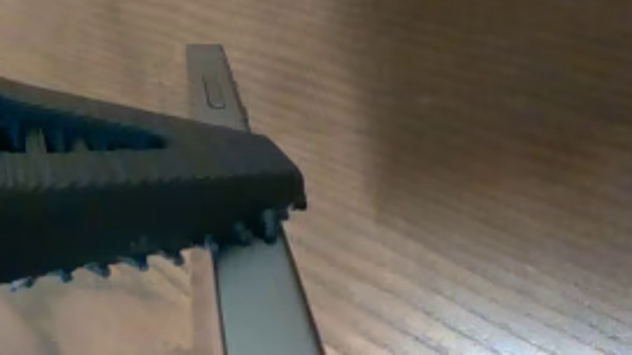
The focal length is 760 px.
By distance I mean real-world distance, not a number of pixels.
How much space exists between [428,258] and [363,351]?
3.6cm

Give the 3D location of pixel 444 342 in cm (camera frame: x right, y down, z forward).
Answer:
(3.7, 4.8, 22.0)

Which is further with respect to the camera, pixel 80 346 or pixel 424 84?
pixel 80 346

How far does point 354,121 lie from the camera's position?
24.4 centimetres

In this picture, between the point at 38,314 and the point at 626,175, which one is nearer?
the point at 626,175

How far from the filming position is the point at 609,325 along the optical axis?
0.20 meters

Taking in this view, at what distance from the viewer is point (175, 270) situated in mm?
284

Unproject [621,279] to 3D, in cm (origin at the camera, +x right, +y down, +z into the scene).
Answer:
(7.5, 2.6, 19.6)

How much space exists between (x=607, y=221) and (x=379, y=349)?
0.07 meters

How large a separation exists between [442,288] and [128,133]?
6.23 inches

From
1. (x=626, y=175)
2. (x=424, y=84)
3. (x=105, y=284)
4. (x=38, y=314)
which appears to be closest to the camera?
(x=626, y=175)

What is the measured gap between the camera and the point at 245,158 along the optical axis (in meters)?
0.08

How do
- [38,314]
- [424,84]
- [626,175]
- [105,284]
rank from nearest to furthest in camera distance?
[626,175] < [424,84] < [105,284] < [38,314]

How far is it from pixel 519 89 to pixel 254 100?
0.09 metres

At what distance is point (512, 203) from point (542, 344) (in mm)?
39

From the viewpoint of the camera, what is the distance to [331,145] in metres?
0.25

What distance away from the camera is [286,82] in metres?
0.26

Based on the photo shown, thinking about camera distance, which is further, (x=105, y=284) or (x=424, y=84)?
(x=105, y=284)

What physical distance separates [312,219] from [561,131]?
81 millimetres

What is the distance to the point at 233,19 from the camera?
27.7 centimetres

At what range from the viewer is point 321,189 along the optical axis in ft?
0.82

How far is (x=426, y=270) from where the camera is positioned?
22.6 cm

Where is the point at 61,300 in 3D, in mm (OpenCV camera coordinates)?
(-113, 55, 321)
